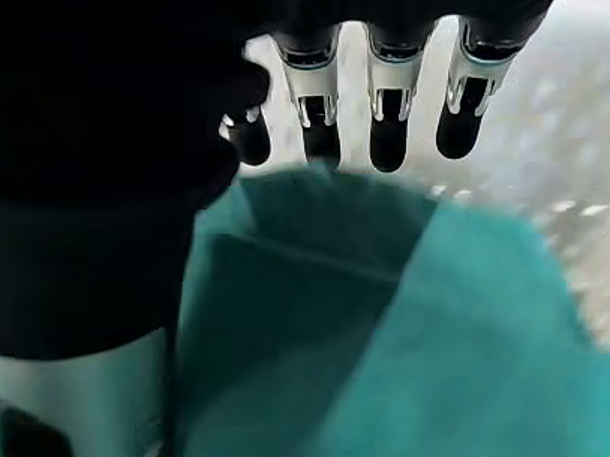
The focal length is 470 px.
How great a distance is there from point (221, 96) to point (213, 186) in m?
0.01

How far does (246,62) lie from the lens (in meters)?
0.07

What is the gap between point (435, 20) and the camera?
0.10 metres

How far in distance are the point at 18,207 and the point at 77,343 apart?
1.4 centimetres

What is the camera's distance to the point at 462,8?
9.4 centimetres

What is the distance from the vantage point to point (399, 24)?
99mm

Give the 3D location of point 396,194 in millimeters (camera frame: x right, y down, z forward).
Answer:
(25, -9, 130)

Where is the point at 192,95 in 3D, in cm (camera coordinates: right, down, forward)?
(-1.3, -1.6, 6.1)

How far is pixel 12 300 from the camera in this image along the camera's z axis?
0.157 ft

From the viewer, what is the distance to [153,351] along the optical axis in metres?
0.06

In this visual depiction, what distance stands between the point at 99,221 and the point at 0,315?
1.3 centimetres

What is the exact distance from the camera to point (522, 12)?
0.10 meters

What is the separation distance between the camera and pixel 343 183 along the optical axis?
0.13m

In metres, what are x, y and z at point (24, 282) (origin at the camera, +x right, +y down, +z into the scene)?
(-0.026, 0.005, 0.048)

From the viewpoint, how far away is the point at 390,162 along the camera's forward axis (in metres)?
0.17
